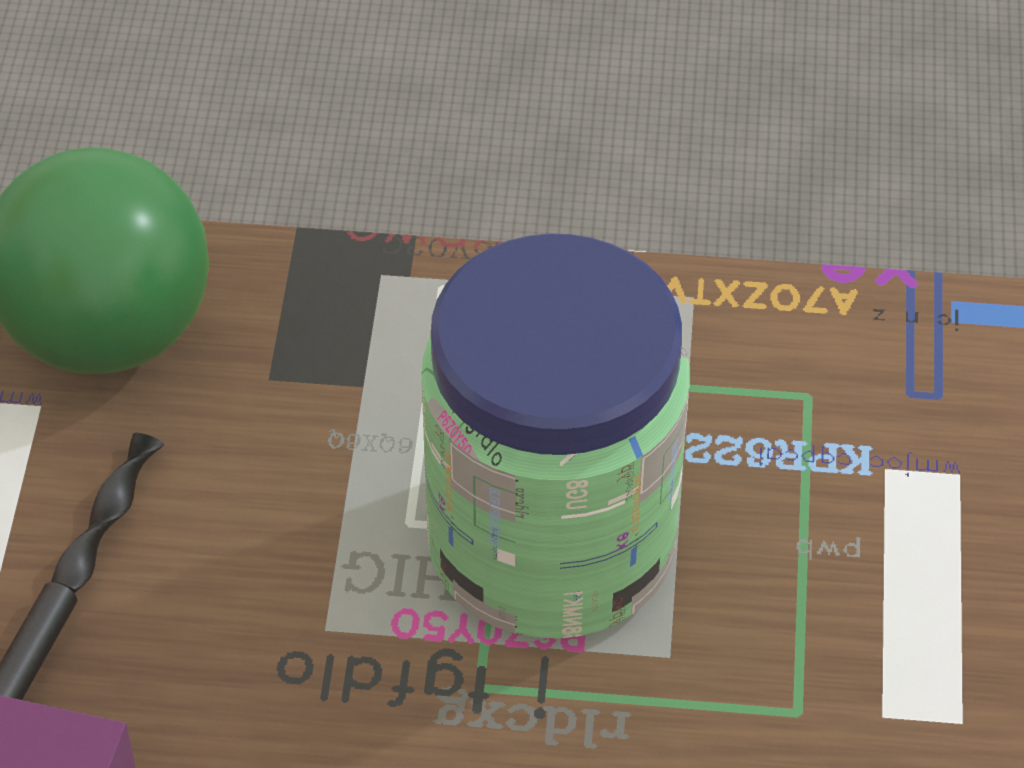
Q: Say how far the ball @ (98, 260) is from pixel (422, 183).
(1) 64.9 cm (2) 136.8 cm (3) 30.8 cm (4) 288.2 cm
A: 2
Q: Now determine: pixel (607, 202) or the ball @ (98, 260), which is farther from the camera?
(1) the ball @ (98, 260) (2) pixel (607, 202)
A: 2
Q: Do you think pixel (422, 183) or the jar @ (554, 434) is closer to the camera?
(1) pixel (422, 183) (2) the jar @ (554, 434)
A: 2
